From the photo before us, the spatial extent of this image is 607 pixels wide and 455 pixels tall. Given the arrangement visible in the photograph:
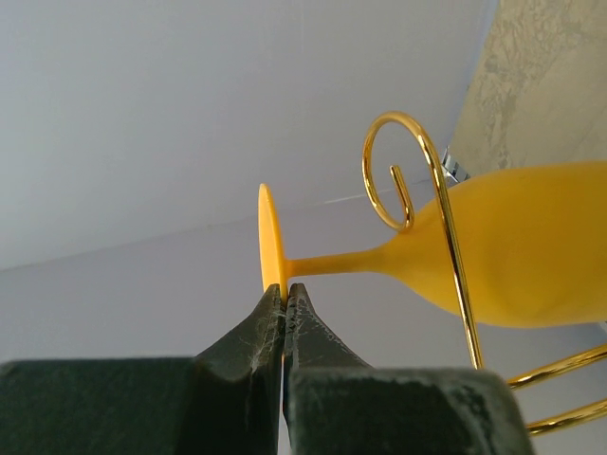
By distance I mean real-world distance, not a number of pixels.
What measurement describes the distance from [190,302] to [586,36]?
0.517 metres

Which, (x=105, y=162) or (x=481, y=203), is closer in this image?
(x=481, y=203)

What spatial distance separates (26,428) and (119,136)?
456 mm

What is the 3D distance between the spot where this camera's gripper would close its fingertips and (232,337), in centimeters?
5.8

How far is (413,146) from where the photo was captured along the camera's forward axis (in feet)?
1.904

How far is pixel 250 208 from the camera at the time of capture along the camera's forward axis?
22.04 inches

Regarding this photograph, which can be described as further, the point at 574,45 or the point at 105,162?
the point at 105,162

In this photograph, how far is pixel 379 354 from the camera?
43.1cm

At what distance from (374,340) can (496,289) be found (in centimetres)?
31.9

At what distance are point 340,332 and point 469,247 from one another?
326mm

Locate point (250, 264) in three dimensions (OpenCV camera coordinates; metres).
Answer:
(-0.080, 0.048, 0.514)

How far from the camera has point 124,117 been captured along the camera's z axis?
0.410m

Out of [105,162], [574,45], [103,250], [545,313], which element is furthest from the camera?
[103,250]

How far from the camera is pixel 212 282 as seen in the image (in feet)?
1.616

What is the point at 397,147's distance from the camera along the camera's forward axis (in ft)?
1.874

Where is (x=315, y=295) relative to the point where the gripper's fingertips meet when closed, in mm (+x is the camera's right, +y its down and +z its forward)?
(17, 60, 336)

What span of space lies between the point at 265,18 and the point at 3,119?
0.945 feet

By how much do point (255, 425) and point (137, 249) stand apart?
52.7 centimetres

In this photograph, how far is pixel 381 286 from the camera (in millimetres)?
494

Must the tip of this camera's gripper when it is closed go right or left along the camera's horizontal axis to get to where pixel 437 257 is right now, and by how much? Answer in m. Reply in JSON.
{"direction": "right", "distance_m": 0.060}

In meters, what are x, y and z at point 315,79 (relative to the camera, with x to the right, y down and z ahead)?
(0.009, -0.186, 0.452)

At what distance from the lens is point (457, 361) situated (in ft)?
1.395

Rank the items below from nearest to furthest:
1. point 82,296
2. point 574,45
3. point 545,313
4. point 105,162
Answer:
point 545,313 → point 574,45 → point 105,162 → point 82,296

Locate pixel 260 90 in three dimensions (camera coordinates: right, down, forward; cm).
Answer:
(-5.7, -16.8, 44.0)

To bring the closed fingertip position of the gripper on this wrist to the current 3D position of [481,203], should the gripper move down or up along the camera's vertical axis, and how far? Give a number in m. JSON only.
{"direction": "up", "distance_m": 0.036}

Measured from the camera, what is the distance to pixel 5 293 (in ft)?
1.545

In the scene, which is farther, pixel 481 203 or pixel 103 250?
pixel 103 250
